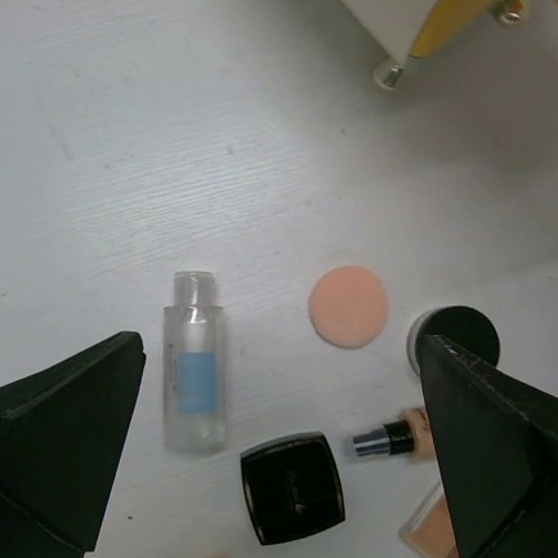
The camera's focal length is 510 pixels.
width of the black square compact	65 mm
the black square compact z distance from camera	347 mm
